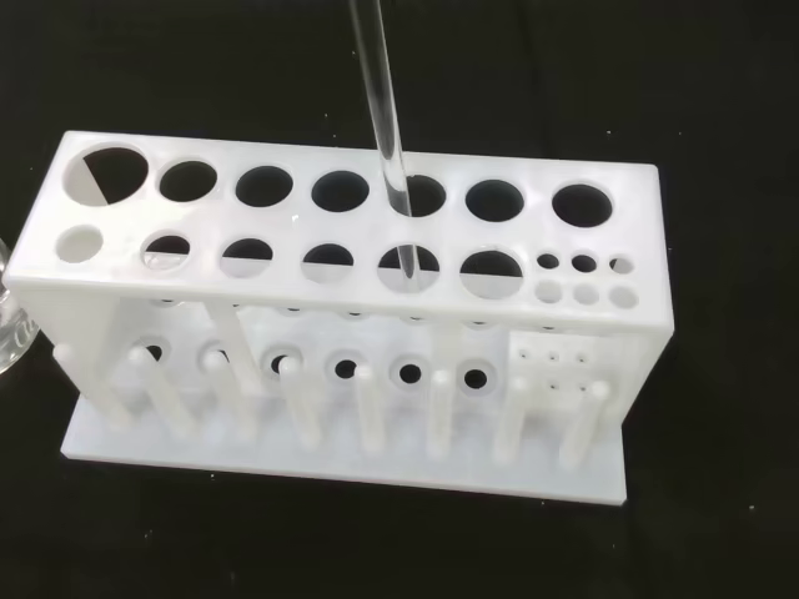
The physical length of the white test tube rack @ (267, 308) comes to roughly 22 cm.
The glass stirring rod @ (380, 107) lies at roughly 23 cm from the camera.
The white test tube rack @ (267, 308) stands 9 cm high.
